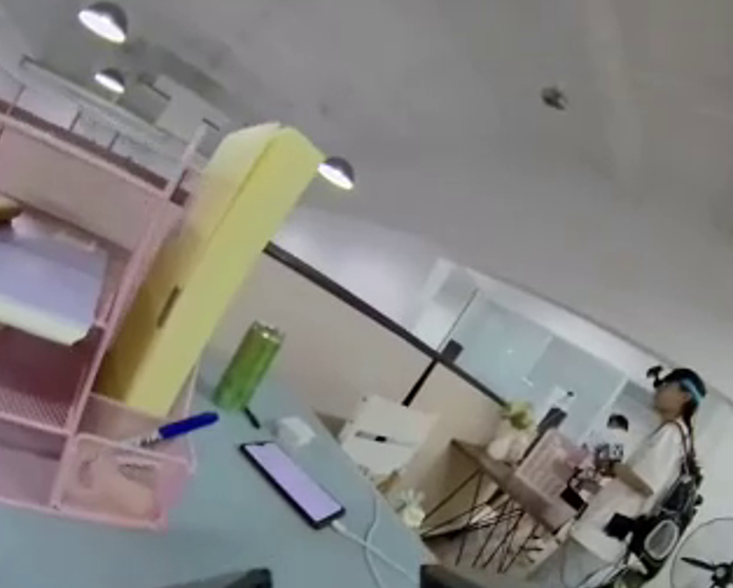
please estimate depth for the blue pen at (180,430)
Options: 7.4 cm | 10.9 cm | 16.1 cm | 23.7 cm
23.7 cm
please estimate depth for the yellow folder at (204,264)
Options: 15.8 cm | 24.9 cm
24.9 cm
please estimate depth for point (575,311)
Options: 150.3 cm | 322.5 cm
322.5 cm
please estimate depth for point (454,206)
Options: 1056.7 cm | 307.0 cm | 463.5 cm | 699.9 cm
463.5 cm
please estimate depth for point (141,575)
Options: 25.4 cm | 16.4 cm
16.4 cm
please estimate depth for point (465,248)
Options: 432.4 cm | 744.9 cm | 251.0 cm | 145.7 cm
432.4 cm
